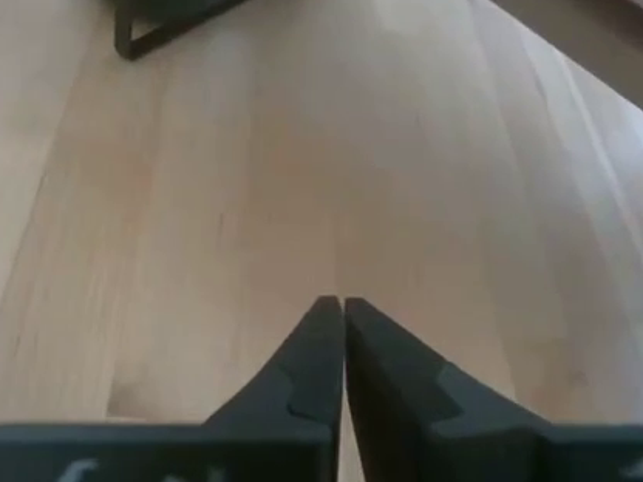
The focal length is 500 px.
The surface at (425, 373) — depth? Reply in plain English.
The surface at (425, 373) sits 7.3 centimeters from the camera.

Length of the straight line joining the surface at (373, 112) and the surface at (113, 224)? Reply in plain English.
The estimated distance from the surface at (113, 224) to the surface at (373, 112) is 18.2 centimeters.

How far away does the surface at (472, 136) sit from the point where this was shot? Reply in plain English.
Measured from the camera, the surface at (472, 136) is 35.2 centimeters away.

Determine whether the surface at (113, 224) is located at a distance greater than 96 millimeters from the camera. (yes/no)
Yes.

